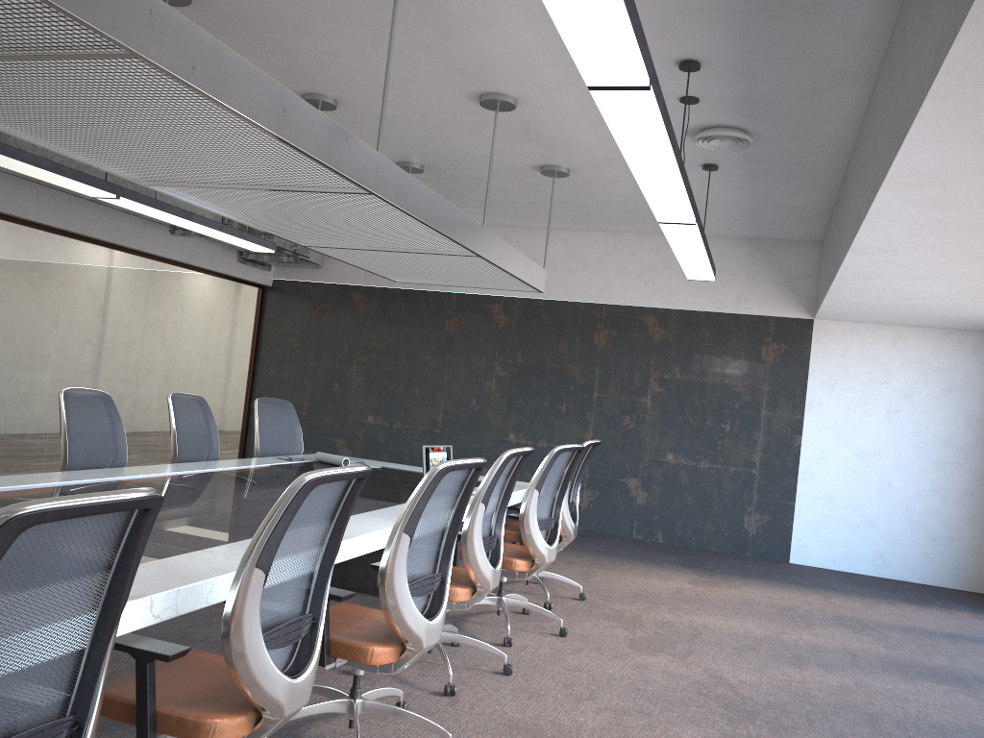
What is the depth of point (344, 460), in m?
6.432
